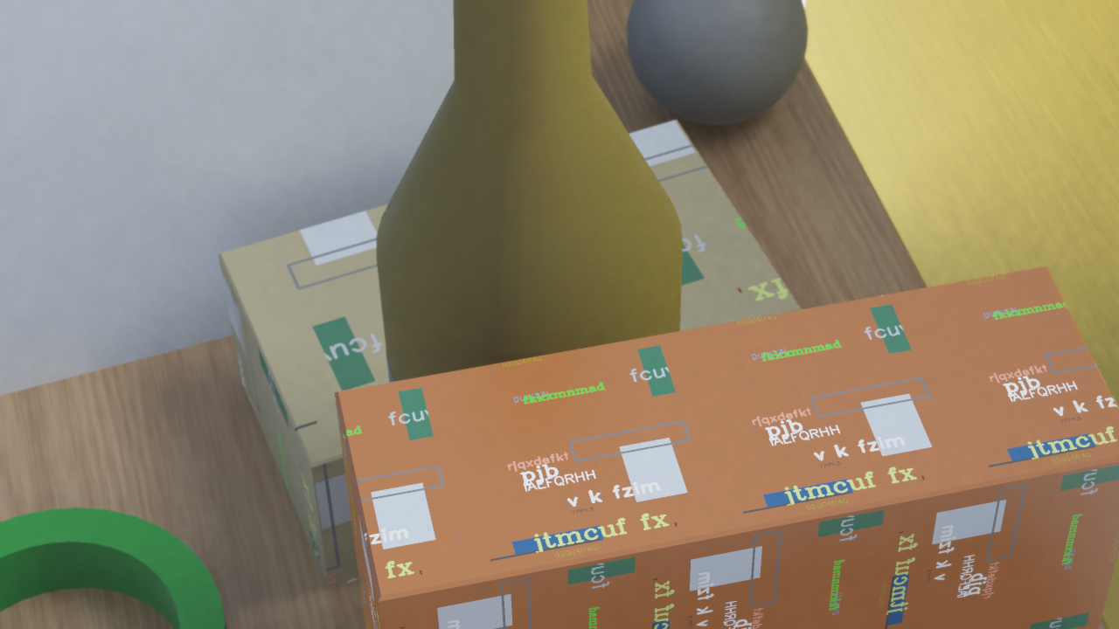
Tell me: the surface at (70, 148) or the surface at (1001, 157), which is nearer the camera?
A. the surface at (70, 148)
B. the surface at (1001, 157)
A
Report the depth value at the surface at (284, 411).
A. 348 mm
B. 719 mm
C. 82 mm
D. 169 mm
B
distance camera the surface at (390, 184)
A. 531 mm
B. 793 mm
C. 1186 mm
B
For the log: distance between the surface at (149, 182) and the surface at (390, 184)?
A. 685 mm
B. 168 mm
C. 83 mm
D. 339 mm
C
